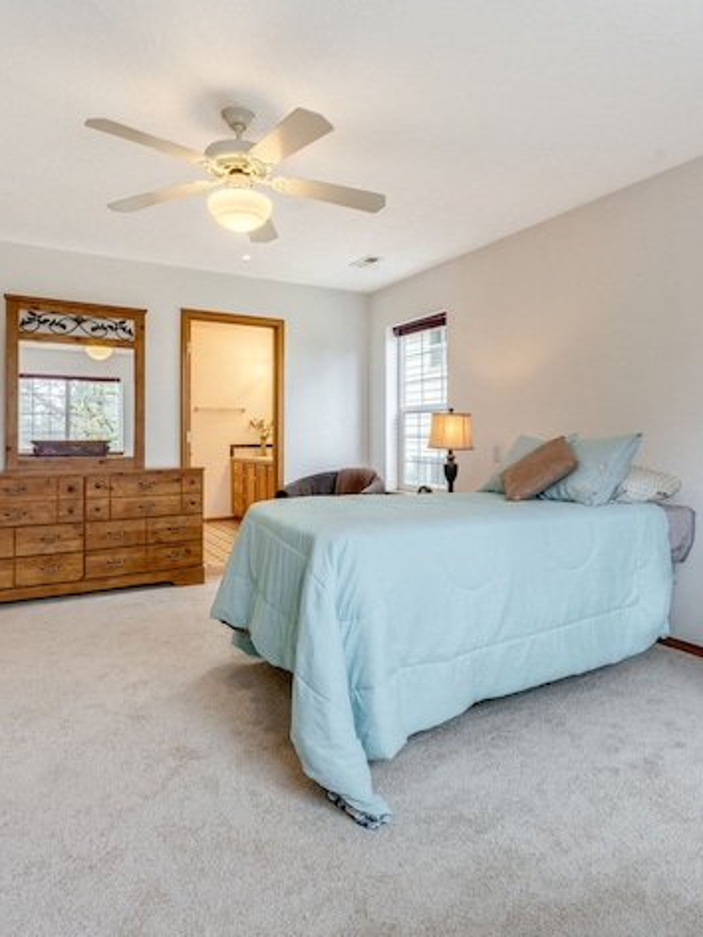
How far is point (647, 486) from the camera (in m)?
2.859
